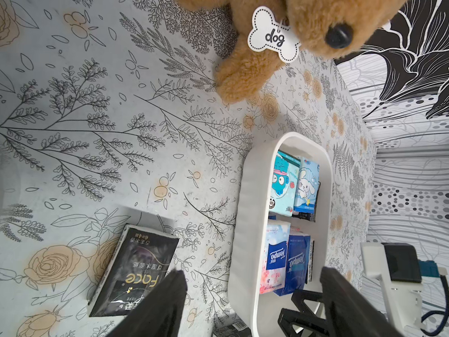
(1) Tell me the sideways distance I'd have to cover to line up with the white storage box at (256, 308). Answer in cm.
Solution: right: 0.7
(2) Give the along-axis distance from the fingertip plane to the white storage box. Answer in cm. Just the number.
Solution: 5.5
(3) How big a vertical shift, in the end effector's frame, aims the gripper at the white storage box? Answer in cm.
Solution: down: 12.4
